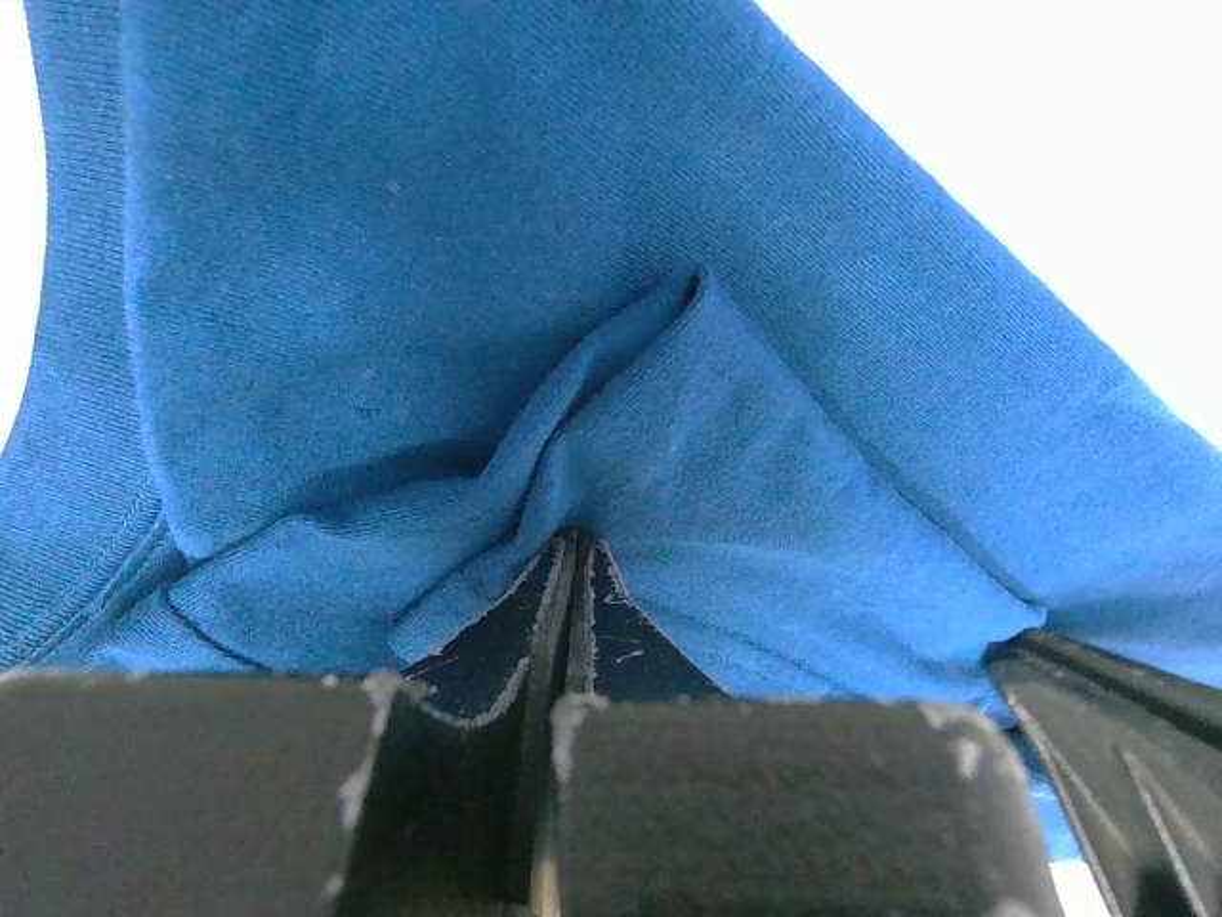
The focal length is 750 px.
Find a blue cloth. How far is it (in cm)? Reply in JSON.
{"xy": [426, 285], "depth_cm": 10.5}
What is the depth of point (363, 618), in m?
0.137
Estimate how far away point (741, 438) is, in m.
0.134
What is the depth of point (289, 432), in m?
0.115
